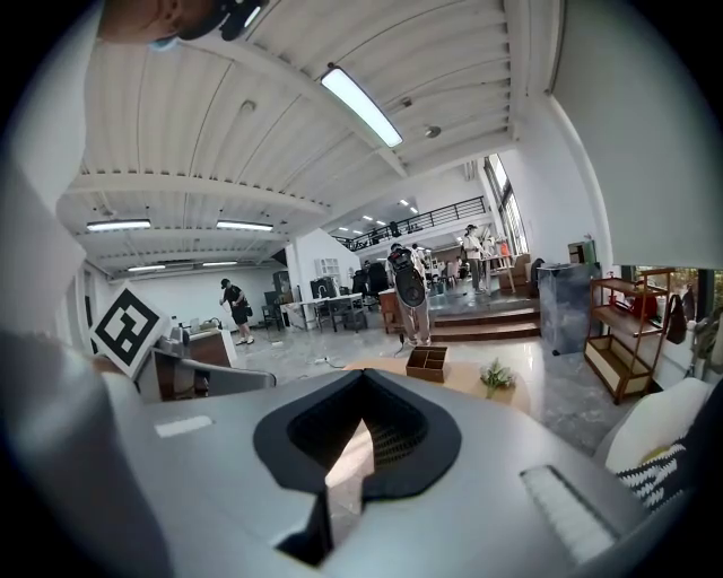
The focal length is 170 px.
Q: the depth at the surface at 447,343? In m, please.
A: 2.03 metres
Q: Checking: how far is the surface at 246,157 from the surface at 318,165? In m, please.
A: 1.02 metres
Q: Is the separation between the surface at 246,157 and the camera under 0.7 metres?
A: No
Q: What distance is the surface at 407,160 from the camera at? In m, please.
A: 2.46 metres
